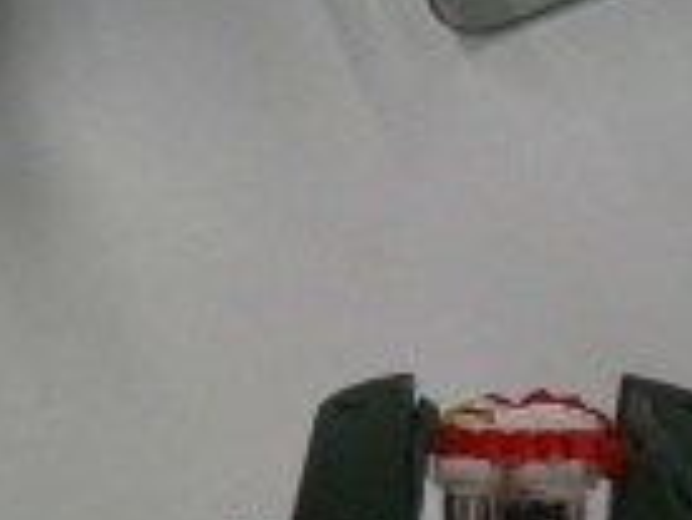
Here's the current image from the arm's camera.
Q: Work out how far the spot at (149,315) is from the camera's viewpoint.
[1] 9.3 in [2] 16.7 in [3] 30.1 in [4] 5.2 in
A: 1
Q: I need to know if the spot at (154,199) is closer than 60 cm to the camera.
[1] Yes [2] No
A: 1
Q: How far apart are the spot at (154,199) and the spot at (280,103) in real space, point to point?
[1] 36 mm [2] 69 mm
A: 1
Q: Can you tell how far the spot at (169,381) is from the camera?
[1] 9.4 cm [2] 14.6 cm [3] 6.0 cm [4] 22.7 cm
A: 4
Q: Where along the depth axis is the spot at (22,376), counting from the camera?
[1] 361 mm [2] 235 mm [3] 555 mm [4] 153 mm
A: 2
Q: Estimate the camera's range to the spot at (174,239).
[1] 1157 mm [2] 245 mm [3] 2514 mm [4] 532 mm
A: 2
